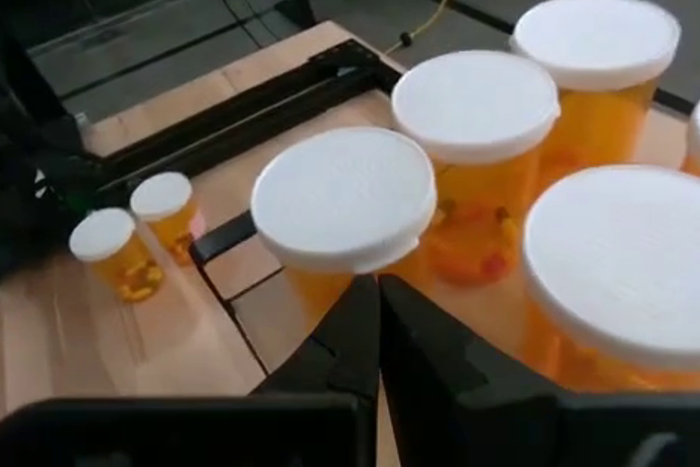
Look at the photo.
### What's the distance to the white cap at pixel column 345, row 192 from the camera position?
About 4.5 in from the camera.

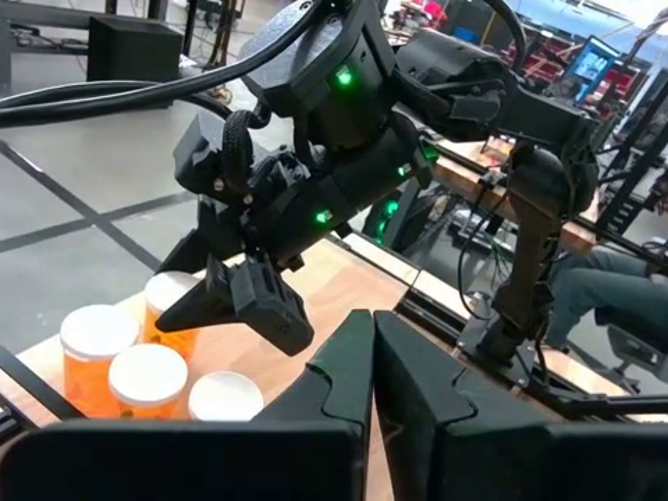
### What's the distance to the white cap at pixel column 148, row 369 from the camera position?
About 11.0 in from the camera.

